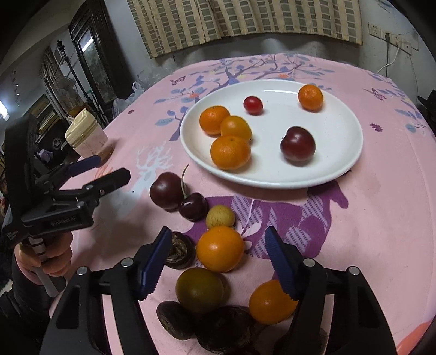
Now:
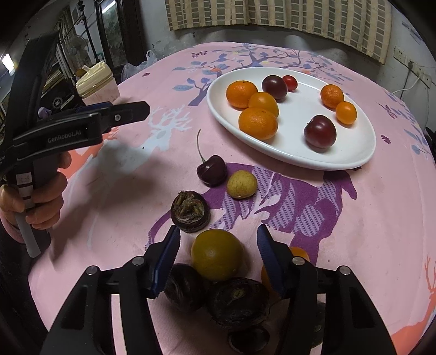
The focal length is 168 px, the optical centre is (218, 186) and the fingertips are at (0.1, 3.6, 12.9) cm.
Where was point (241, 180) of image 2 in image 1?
[216, 216]
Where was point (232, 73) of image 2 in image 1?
[207, 97]
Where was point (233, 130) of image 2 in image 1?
[204, 166]
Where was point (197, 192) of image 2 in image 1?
[180, 232]
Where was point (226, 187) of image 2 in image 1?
[205, 223]
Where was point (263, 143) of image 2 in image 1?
[233, 176]
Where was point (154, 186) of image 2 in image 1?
[145, 228]
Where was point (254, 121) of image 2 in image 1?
[222, 153]
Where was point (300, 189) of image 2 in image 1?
[282, 211]
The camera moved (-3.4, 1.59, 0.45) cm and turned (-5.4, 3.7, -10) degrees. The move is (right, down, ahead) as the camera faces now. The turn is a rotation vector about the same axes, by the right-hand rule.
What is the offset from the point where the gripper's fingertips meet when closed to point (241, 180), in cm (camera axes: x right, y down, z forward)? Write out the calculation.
In image 1: (216, 216)
Lens distortion: small
Without the rotation = (216, 216) rotated by (5.4, -3.7, 10) degrees = (201, 198)
Parallax in x = 201 − 241 = -40 px
Pixels from centre = 201 − 218 = -17 px
Depth = (focal length × move right − pixels from centre × move ahead) / parallax = (168 × (-3.4) − (-17) × 0.45) / (-40) = (-571.2 − (-7.65)) / (-40) = -563.55 / (-40) = 14.1 cm
Right of the camera = (x − centre x) × depth / focal length = (241 − 218) × 14.1 / 168 = 1.9 cm
Down from the camera = (y − centre y) × depth / focal length = (180 − 186) × 14.1 / 168 = -0.5 cm
From the fingertips = (right, down, depth) − fingertips = (1.9, -0.5, 14.1) − (0.1, 3.6, 12.9) = (1.8, -4.1, 1.2) cm
Is that point where the fingertips would close? no
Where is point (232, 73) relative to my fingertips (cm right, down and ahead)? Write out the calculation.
In image 1: (207, 97)
Lens distortion: too large to triangulate
Estimated depth ≈ 24.3 cm
Right of the camera ≈ 2.4 cm
Down from the camera ≈ -19.6 cm
From the fingertips = (right, down, depth) − fingertips = (2.4, -19.6, 24.3) − (0.1, 3.6, 12.9) = (2.3, -23.2, 11.4) cm
Is that point where the fingertips would close? no
